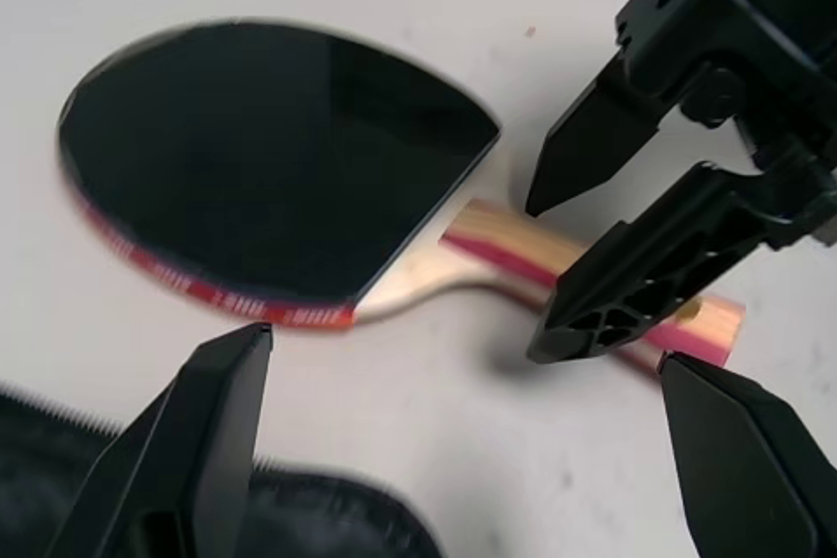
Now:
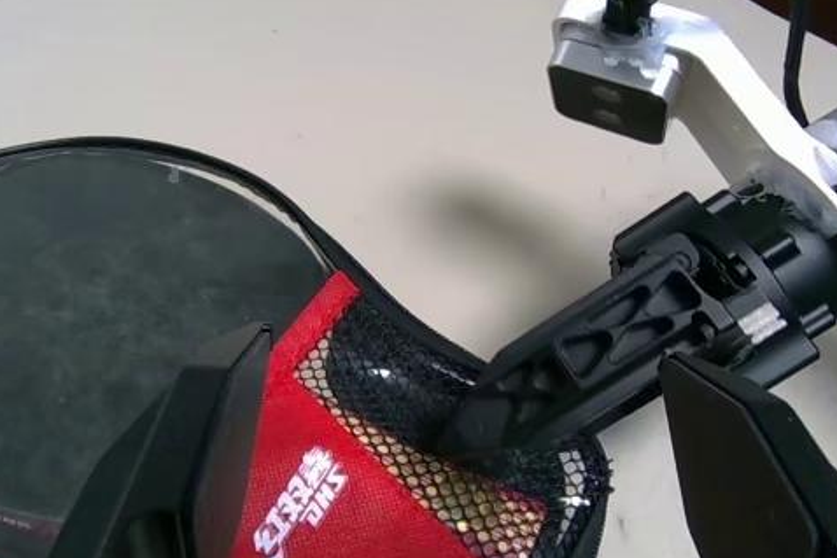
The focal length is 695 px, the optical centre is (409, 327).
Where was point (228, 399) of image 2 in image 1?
on the gripper
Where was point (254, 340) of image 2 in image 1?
on the gripper
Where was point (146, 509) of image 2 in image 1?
on the gripper
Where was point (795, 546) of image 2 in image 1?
on the gripper
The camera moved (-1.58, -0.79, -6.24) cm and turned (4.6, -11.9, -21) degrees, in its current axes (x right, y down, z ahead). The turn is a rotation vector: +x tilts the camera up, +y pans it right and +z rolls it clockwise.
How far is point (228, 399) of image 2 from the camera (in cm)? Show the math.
Same point in image 1: it moves with the camera, so can't triangulate
Depth by eye ≈ 9.9 cm
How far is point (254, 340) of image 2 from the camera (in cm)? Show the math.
Same point in image 1: it moves with the camera, so can't triangulate
Depth by eye ≈ 11.7 cm
